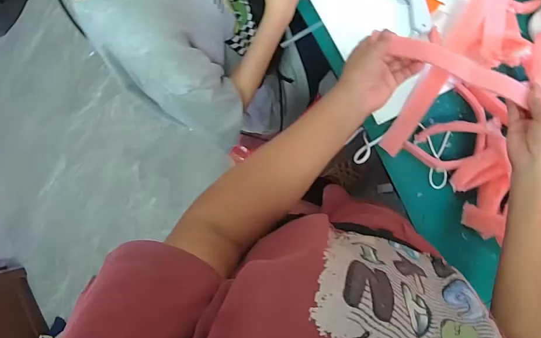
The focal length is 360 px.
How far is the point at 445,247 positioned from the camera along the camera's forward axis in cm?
52.6

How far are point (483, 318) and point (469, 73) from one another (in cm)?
29.2

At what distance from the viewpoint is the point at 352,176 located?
1.230m

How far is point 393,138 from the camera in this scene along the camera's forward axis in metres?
0.536

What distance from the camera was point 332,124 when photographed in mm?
369

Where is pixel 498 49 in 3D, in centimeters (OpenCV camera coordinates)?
(34.4, -17.4, 43.9)

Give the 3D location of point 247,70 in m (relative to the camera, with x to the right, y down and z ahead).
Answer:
(-0.034, -0.143, 0.511)

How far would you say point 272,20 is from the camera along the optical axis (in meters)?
0.467

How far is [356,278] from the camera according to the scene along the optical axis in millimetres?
226

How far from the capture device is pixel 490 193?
479mm

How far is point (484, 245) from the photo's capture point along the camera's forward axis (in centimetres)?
51.0

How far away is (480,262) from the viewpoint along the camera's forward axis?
1.666 feet

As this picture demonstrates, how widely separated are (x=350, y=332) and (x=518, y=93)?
372 mm

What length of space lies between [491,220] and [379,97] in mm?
275

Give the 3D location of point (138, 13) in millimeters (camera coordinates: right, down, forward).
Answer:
(-136, -156, 324)

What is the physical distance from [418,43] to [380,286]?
31.5 centimetres
